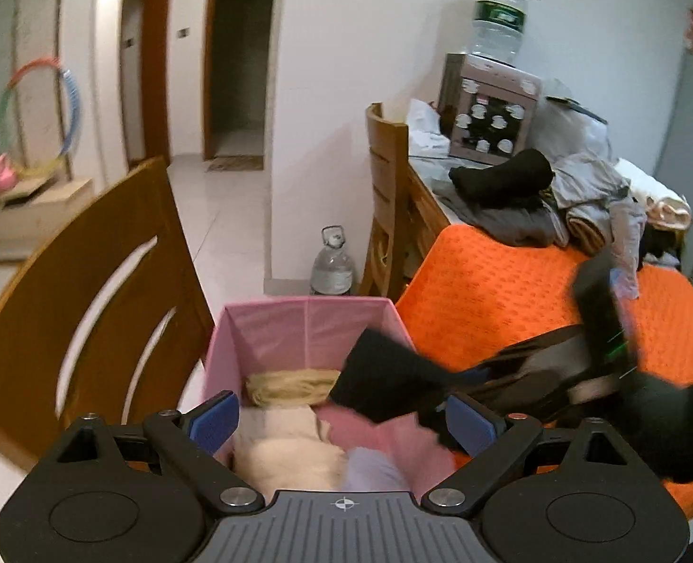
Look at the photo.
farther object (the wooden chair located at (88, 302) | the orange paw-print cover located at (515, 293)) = orange paw-print cover
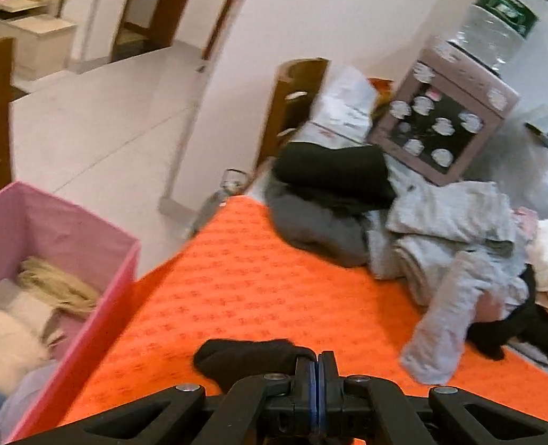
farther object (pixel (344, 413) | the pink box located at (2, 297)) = pink box located at (2, 297)
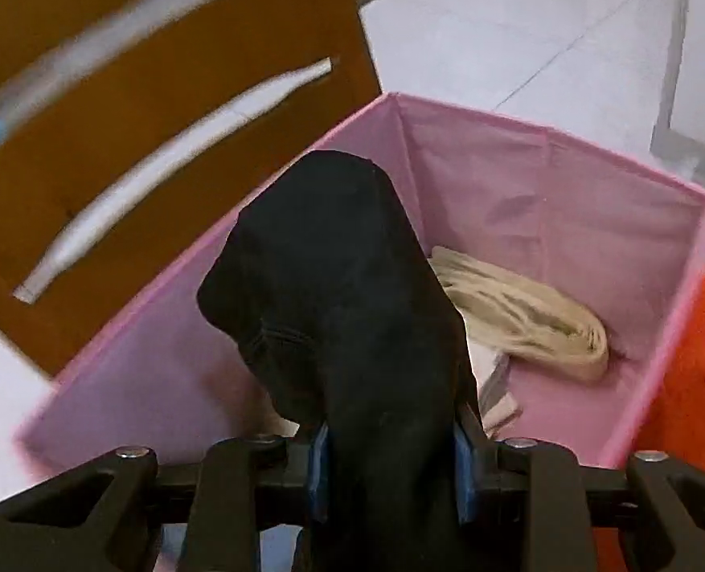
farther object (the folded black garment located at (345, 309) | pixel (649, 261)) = pixel (649, 261)
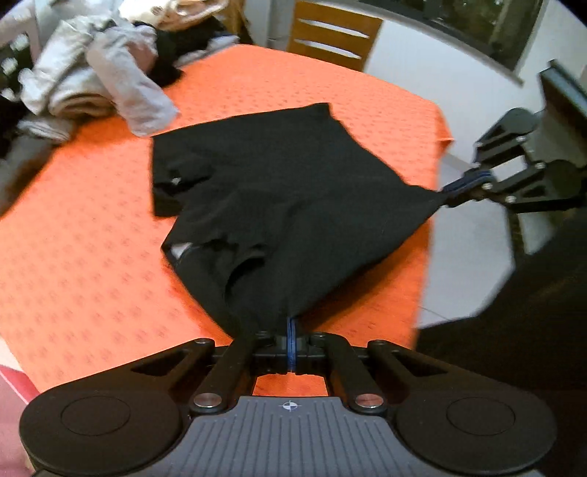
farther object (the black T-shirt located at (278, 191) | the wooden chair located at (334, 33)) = wooden chair
